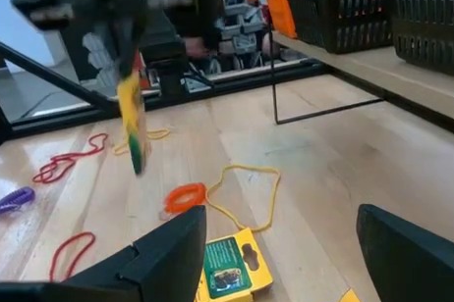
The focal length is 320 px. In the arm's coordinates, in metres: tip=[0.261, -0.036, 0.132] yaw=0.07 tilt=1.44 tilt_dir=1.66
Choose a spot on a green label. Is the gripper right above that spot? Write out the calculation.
Green label: pixel (225, 270)
Where the gripper would land: below the picture
Gap right in the picture ≈ -0.052 m
Gap up in the picture ≈ 0.111 m
Picture right, in the arm's axes = (cos(yaw), sin(yaw)) = (cos(0.07), sin(0.07)) = (0.998, 0.070)
Picture up, in the arm's axes = (-sin(yaw), cos(yaw)) = (-0.070, 0.998)
Move = gap right × picture right + gap up × picture up = -0.052 × (0.998, 0.070) + 0.111 × (-0.070, 0.998) = (-0.060, 0.107) m
New position = tip + move = (0.261, -0.036) + (-0.060, 0.107) = (0.201, 0.071) m
Distance to move = √((-0.060)² + 0.107²) = 0.123 m
Lined up (within 0.02 m)? 0.123 ≥ 0.02, so no
